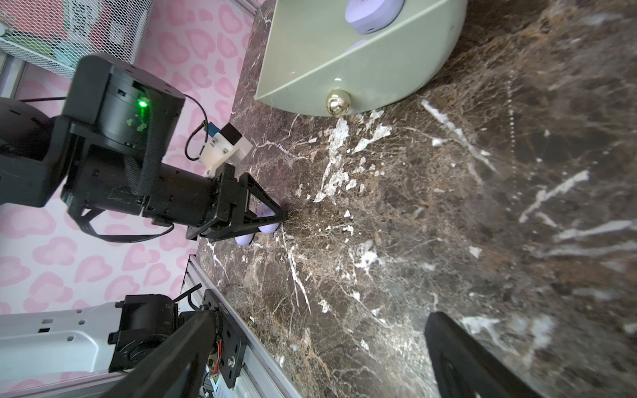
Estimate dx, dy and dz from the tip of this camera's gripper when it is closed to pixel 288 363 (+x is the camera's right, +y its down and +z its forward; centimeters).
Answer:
(-3.3, 12.9, 16.7)

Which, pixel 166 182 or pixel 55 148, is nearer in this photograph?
pixel 55 148

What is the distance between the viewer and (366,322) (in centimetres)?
19.8

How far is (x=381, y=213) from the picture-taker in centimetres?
20.9

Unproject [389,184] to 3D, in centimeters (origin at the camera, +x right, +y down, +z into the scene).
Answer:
(6.9, -1.3, 20.9)

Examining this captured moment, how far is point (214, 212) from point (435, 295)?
0.215 metres

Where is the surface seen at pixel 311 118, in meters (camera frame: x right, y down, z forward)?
(-0.007, -0.112, 0.330)

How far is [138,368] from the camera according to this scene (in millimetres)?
66

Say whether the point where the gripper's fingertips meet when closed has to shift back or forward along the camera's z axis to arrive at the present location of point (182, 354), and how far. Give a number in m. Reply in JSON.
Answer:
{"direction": "back", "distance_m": 0.019}

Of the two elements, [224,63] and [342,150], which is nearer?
[342,150]

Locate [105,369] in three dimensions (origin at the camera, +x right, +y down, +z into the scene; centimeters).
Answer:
(-25.1, 18.8, 26.5)

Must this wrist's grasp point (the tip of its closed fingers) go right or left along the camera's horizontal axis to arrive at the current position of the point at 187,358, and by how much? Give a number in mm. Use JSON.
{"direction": "left", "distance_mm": 46}

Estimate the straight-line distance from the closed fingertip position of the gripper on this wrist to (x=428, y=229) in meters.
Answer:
0.122

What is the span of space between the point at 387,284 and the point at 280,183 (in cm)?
22.5

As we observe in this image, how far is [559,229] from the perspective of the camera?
12.4cm

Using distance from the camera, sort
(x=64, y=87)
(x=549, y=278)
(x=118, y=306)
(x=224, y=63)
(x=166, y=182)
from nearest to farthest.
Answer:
(x=549, y=278)
(x=166, y=182)
(x=118, y=306)
(x=64, y=87)
(x=224, y=63)

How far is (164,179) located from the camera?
0.720 feet

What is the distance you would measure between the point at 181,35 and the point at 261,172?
0.484m

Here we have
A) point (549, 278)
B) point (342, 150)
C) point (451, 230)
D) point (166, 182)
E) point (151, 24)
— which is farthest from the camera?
point (151, 24)

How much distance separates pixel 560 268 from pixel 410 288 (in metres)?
0.086

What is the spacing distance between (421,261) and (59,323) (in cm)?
39.0

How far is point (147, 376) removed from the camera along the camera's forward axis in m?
0.063

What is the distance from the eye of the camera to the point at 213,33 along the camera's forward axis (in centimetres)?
64.6

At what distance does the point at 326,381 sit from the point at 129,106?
0.287 metres

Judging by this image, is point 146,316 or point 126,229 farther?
point 126,229

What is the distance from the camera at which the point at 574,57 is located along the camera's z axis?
133mm

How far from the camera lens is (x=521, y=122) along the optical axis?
0.146 meters
